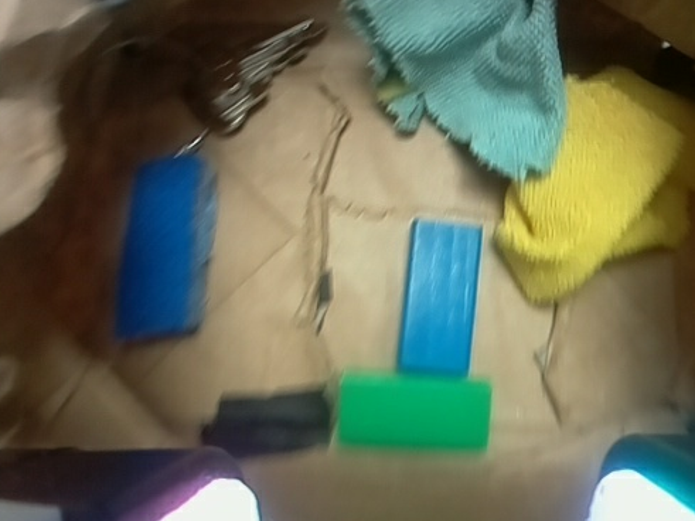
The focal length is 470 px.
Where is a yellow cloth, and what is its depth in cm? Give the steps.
Location: (595, 181)
Edges: (558, 301), (669, 92)
Span in pixels = √((669 − 558)² + (301 − 92)²) = 237 px
Real span ≈ 8.8 cm
Distance = focal length × real span / span in pixels = 470 × 8.8 / 237 = 17.5 cm
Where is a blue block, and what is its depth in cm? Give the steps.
Location: (442, 295)
Edges: (432, 374), (449, 220)
Span in pixels = √((449 − 432)² + (374 − 220)²) = 155 px
Real span ≈ 6.2 cm
Distance = focal length × real span / span in pixels = 470 × 6.2 / 155 = 18.8 cm
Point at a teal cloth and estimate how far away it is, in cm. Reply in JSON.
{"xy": [474, 54], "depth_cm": 17.5}
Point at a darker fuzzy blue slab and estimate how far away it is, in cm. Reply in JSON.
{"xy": [164, 247], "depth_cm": 18.0}
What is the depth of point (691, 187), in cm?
18.2
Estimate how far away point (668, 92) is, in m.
0.170
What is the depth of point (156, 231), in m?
0.180
